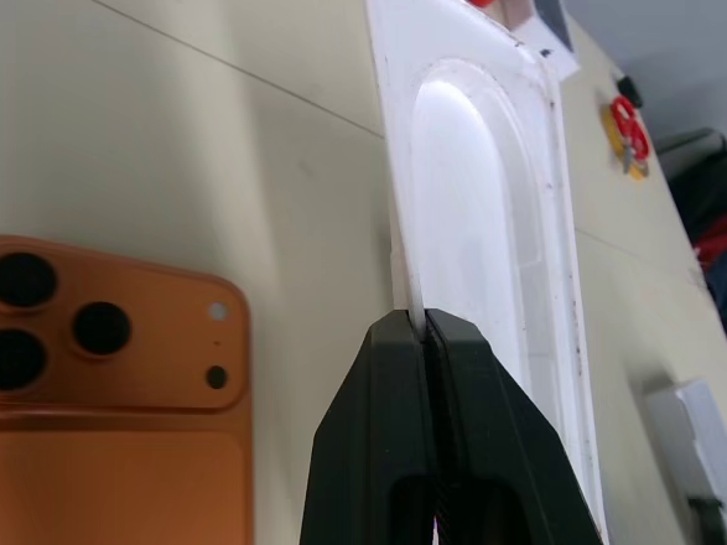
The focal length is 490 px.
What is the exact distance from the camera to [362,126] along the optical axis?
0.863 feet

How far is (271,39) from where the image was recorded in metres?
0.240

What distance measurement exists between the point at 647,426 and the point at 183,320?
1.172ft

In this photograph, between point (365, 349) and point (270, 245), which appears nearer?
point (365, 349)

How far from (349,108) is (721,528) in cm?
39.1

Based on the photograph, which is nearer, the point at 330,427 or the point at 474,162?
the point at 330,427

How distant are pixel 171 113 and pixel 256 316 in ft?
0.278

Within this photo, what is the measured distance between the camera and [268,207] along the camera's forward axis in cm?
20.1

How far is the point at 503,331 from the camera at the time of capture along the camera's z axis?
0.515ft

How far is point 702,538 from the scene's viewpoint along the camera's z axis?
35.1cm

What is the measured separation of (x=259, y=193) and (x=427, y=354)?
0.138m

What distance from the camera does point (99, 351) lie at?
12.8cm

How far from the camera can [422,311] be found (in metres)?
0.092

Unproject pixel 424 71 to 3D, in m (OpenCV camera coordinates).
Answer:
(0.018, -0.059, 0.145)

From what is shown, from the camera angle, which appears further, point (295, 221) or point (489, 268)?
point (295, 221)

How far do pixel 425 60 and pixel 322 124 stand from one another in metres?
0.106

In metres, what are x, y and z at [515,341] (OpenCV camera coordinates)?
(0.050, 0.023, 0.161)

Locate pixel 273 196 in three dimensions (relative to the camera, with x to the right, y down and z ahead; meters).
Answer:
(-0.038, -0.032, 0.205)

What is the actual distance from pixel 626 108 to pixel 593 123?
8.5 cm

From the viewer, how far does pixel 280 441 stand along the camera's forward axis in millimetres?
169

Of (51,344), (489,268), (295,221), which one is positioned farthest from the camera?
(295,221)

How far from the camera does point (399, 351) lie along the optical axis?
0.075 metres

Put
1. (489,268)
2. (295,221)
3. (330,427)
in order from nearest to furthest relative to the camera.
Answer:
(330,427) → (489,268) → (295,221)
